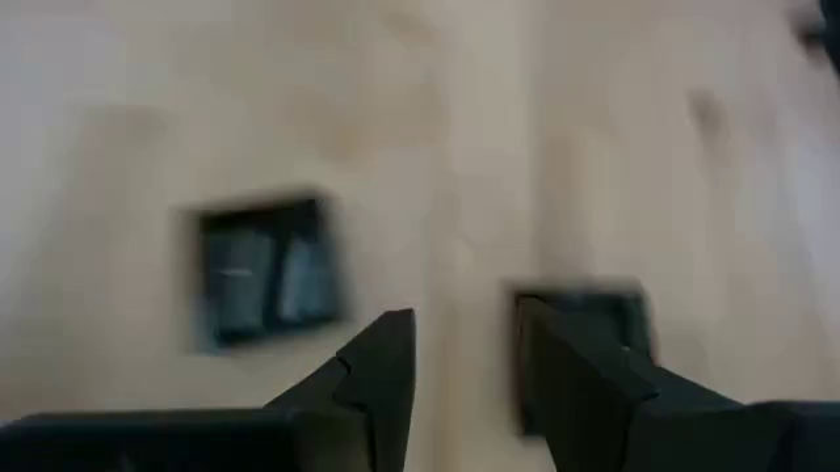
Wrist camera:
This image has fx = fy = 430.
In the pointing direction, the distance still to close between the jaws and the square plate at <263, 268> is 80 millimetres.
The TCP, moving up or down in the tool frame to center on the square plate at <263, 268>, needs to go 22 millimetres down.
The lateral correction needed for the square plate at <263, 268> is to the left.
